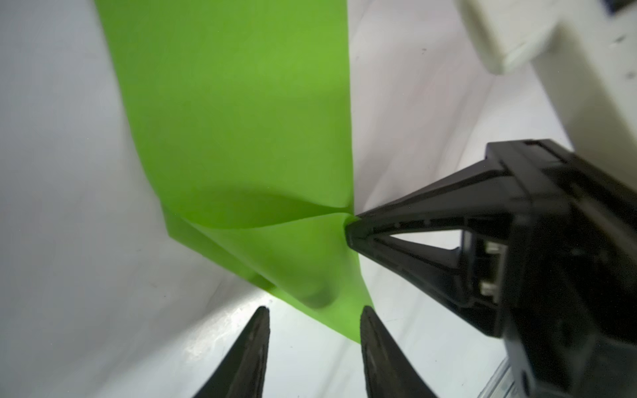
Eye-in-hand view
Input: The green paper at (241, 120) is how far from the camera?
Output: 104 mm.
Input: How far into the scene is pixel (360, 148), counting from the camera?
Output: Roughly 136 mm.
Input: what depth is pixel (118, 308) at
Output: Roughly 91 mm.
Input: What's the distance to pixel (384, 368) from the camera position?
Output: I'd estimate 66 mm.
